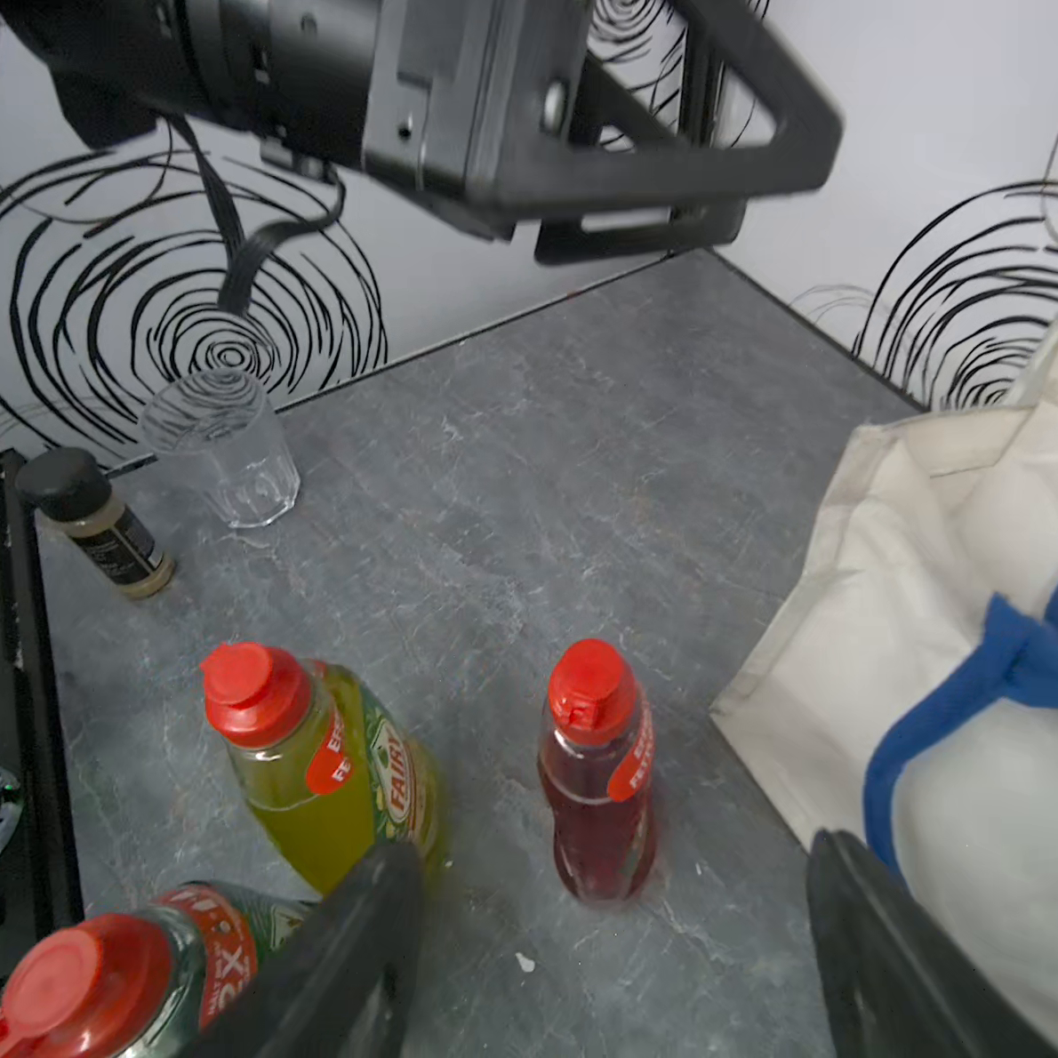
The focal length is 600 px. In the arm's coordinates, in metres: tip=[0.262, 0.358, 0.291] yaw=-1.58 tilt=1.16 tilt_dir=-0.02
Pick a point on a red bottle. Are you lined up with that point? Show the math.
Red bottle: at (598, 730)
Where the gripper would land if it went straight down: (598, 998)
Gap right in the image ≈ -0.004 m
Gap up in the image ≈ 0.055 m
Image right, in the arm's axes = (cos(yaw), sin(yaw)) = (cos(-1.58), sin(-1.58)) = (-0.009, -1.000)
Image up, in the arm's axes = (-sin(yaw), cos(yaw)) = (1.000, -0.009)
Move = gap right × image right + gap up × image up = -0.004 × (-0.009, -1.000) + 0.055 × (1.000, -0.009) = (0.055, 0.004) m
Goal = tip + move = (0.262, 0.358) + (0.055, 0.004) = (0.317, 0.362) m
Length of the move = √(0.055² + 0.004²) = 0.055 m
Lined up (within 0.02 m)? 0.055 ≥ 0.02, so no
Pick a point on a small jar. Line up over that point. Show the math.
Small jar: at (59, 482)
Where the gripper would land if it went straight down: (598, 998)
Gap right in the image ≈ -0.336 m
Gap up in the image ≈ 0.224 m
Image right, in the arm's axes = (cos(yaw), sin(yaw)) = (cos(-1.58), sin(-1.58)) = (-0.009, -1.000)
Image up, in the arm's axes = (-sin(yaw), cos(yaw)) = (1.000, -0.009)
Move = gap right × image right + gap up × image up = -0.336 × (-0.009, -1.000) + 0.224 × (1.000, -0.009) = (0.227, 0.334) m
Goal = tip + move = (0.262, 0.358) + (0.227, 0.334) = (0.489, 0.692) m
Length of the move = √(0.227² + 0.334²) = 0.404 m
Lined up already (within 0.02 m)? 0.404 ≥ 0.02, so no
